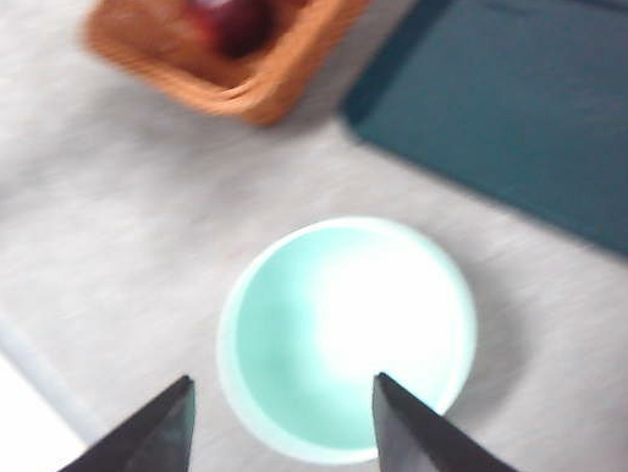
Would the gripper have to move left or right to meet the teal bowl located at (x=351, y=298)? Answer in a sentence.
Answer:
For the teal bowl, it's right.
tool tip to the dark tray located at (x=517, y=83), distance please
Use cm. Tell me briefly.
Answer:
29.8 cm, roughly.
The basket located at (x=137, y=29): how do the jaws need to move on all three axes to get there in cm? Answer in a sentence.
Answer:
Head 11.6 cm to the left, 8.4 cm up and 38.1 cm forward.
